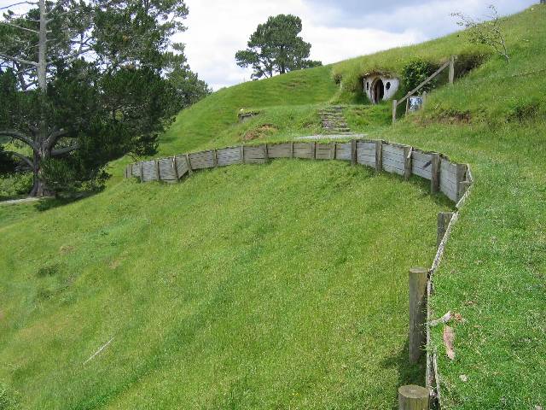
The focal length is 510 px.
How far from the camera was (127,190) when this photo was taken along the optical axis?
29.8 m

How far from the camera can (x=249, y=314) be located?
38.9ft

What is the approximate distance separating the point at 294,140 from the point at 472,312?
1830cm

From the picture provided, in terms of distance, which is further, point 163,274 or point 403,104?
point 403,104

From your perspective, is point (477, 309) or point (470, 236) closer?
point (477, 309)

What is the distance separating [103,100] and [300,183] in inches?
853

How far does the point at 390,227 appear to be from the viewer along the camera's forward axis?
42.0 ft

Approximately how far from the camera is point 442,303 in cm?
688

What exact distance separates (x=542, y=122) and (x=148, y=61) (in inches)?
1240

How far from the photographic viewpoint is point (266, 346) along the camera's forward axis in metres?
10.3

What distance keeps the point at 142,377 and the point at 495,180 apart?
9092 mm

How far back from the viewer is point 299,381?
28.1 feet

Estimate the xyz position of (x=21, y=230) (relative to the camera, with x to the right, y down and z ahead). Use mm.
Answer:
(-14152, 1418, 28938)

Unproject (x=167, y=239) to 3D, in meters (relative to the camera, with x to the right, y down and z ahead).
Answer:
(-4.12, 1.35, 20.08)

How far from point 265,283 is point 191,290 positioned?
109 inches

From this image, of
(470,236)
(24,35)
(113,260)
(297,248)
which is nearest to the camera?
(470,236)

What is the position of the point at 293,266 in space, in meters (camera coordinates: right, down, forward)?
(0.52, 1.58, 13.34)

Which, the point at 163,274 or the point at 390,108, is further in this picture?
the point at 390,108

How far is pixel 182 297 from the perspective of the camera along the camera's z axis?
14.6m

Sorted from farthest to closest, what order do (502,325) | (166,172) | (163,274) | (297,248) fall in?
1. (166,172)
2. (163,274)
3. (297,248)
4. (502,325)

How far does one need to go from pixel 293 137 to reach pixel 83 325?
16.9m

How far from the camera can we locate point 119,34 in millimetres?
38250

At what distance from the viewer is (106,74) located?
35844mm
